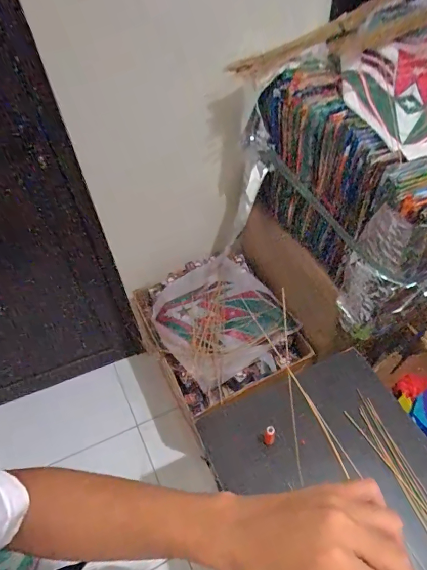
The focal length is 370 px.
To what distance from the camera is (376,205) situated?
2.440 feet

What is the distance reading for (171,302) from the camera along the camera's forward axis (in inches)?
50.75

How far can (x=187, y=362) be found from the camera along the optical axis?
45.02 inches

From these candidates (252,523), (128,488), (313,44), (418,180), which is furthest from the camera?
(313,44)

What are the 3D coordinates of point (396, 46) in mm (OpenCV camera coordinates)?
(418, -529, 885)

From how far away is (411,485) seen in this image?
61.0 centimetres

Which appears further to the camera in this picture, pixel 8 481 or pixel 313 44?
pixel 313 44

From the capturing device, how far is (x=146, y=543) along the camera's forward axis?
287 mm

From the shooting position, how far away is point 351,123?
772mm

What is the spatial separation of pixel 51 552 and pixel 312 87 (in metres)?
0.94

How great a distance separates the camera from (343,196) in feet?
2.78

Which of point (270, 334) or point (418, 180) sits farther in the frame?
point (270, 334)

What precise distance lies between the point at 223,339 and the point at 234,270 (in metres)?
0.28

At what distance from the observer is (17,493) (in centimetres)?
32.0

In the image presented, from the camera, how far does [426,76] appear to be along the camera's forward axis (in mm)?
835

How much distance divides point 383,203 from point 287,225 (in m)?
0.39

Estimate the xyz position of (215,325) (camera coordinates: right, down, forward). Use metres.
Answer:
(0.009, 0.136, 1.191)

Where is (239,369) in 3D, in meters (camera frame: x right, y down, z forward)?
(0.082, 0.267, 1.123)

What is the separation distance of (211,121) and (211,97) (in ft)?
0.19

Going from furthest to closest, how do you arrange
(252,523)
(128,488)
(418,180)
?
1. (418,180)
2. (128,488)
3. (252,523)

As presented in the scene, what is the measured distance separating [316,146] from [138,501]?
2.735 ft

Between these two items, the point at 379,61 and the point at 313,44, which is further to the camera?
the point at 313,44

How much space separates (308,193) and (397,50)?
351 millimetres
